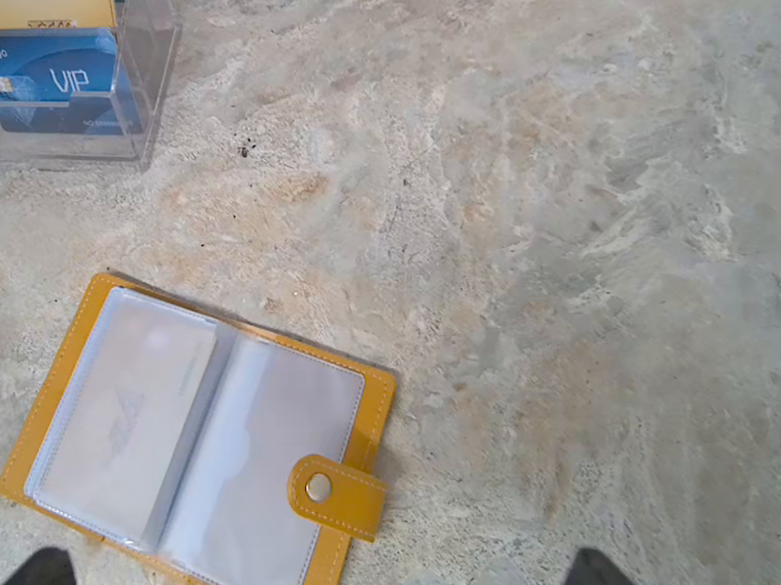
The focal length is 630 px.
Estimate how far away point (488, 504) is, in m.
0.258
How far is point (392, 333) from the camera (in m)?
0.292
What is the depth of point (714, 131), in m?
0.300
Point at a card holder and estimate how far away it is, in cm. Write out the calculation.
Position in the image: (197, 446)
Endpoints: (51, 369), (378, 524)
Apparent size = √((378 - 51)² + (524 - 369)²) = 362 px
Real size ≈ 16.9 cm
Distance from the camera = focal length × real size / apparent size = 630 × 16.9 / 362 = 29.4 cm
